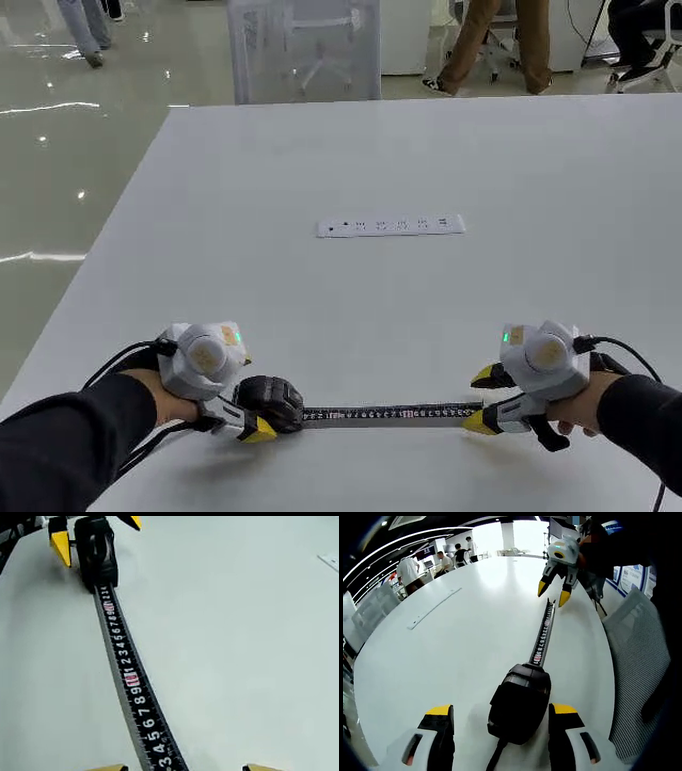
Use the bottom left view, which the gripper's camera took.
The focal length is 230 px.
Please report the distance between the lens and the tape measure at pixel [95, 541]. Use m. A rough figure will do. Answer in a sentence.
The camera is separated from the tape measure at pixel [95, 541] by 0.24 meters.
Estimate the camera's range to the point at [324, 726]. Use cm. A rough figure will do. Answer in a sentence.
From the lens, the point at [324, 726] is about 16 centimeters away.
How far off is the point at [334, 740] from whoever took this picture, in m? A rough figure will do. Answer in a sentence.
The point at [334, 740] appears at a camera distance of 0.15 meters.
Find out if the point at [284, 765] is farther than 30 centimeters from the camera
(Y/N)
N
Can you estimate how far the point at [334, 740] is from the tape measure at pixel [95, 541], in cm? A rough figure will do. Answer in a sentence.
The tape measure at pixel [95, 541] and the point at [334, 740] sit about 31 centimeters from each other.
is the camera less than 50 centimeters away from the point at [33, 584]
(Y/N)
Y
